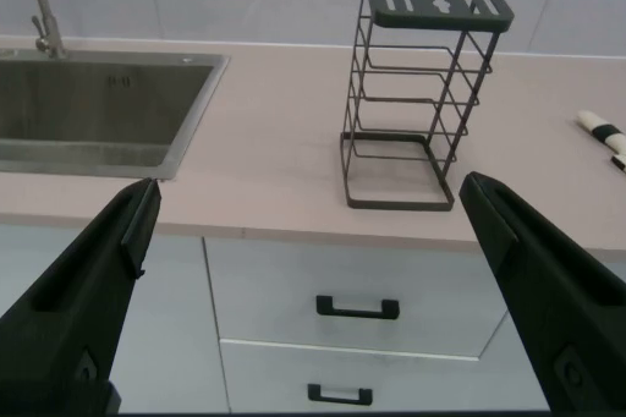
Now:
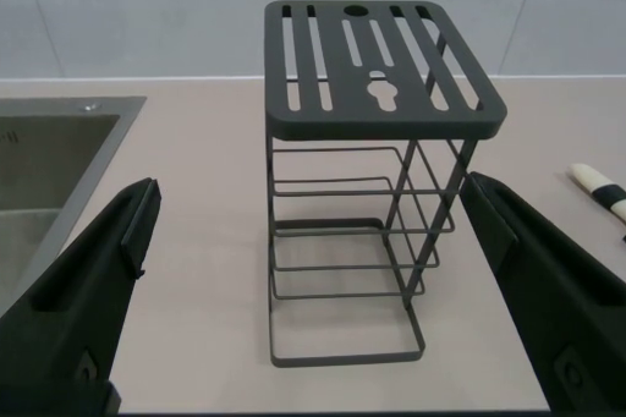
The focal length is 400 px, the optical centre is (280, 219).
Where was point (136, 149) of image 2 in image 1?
[230, 88]
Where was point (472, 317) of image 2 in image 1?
hidden
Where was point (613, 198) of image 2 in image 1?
[606, 133]
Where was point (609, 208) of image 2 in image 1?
[603, 141]
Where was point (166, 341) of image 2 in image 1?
[273, 193]
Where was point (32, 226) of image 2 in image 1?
[132, 155]
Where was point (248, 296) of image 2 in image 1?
[327, 174]
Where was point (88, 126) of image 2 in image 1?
[187, 74]
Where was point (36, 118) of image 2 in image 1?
[147, 65]
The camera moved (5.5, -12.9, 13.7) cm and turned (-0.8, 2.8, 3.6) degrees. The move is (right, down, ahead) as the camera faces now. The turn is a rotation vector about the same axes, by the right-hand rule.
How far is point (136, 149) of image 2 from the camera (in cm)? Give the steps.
In image 1: (230, 88)
Lens distortion: small
Corrected for the turn = (230, 88) rotated by (0.8, -2.8, -3.6) degrees = (201, 85)
Parallax in x = 201 - 136 = 65 px
Pixels from centre = 201 - 280 = -79 px
Depth = (focal length * move right - pixels from centre * move ahead) / parallax = (400 * 5.5 - (-79) * 13.7) / 65 = (2200 - (-1082.3)) / 65 = 3282.3 / 65 = 50.5 cm
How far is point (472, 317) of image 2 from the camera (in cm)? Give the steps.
In image 1: hidden, so can't triangulate
Depth by eye: about 32.3 cm
